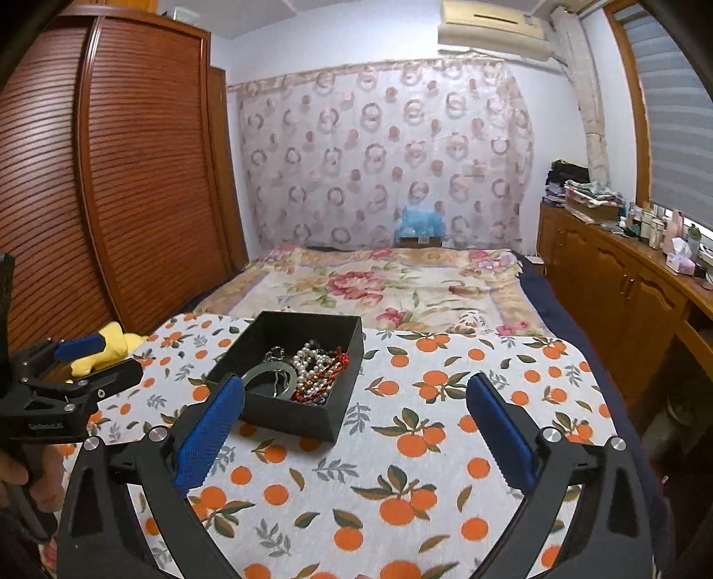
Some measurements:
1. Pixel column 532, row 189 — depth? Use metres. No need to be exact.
1.68 m.
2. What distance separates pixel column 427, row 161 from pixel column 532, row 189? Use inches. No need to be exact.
34 in.
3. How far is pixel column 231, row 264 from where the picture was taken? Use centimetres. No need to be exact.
139 cm.
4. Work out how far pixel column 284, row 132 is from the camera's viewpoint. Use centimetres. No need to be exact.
184 cm.
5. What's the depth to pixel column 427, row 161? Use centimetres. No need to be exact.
179 cm.
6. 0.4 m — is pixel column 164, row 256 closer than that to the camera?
No.
